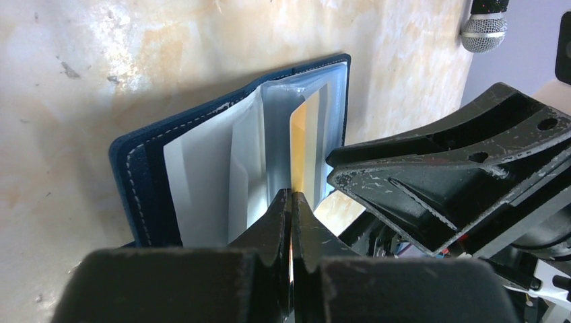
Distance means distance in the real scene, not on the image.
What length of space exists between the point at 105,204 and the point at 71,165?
0.73 inches

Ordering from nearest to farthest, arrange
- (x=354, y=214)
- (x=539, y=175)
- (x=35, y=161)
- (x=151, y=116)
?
(x=35, y=161), (x=151, y=116), (x=539, y=175), (x=354, y=214)

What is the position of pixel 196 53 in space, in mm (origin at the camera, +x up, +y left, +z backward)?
(42, 36, -112)

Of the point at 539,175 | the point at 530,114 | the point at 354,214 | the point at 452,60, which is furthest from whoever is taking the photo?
the point at 452,60

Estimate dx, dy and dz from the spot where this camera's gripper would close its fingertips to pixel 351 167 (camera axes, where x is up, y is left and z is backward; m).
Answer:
(0.016, -0.036, -0.020)

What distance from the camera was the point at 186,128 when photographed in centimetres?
11.3

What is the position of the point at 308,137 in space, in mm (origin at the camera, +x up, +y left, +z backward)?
(13, -10, -161)

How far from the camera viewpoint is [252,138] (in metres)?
0.141

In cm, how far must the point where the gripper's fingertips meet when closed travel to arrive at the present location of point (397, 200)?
7.1

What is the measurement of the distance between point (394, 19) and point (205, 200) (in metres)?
0.207

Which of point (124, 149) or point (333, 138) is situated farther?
point (333, 138)

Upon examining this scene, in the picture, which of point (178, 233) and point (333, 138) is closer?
point (178, 233)

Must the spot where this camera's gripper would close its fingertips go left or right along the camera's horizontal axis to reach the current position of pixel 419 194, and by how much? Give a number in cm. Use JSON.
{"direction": "right", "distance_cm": 7.6}

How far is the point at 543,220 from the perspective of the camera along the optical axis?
0.154 meters

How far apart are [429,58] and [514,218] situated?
227 millimetres

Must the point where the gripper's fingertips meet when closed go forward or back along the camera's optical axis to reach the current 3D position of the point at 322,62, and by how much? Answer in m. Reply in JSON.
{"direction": "forward", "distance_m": 0.022}

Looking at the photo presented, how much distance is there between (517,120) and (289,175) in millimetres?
142

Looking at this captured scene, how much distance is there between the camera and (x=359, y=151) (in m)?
0.190

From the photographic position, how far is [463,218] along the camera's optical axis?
0.546 feet

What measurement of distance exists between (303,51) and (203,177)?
0.288 ft

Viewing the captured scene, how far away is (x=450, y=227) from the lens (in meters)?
0.171

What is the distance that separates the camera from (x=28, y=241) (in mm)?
88

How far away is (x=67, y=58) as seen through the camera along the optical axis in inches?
3.24

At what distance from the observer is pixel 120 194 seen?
0.103m

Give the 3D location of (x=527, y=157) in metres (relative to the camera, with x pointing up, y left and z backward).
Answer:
(0.002, -0.122, -0.148)

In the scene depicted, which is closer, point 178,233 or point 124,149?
point 124,149

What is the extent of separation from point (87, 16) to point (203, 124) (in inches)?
1.94
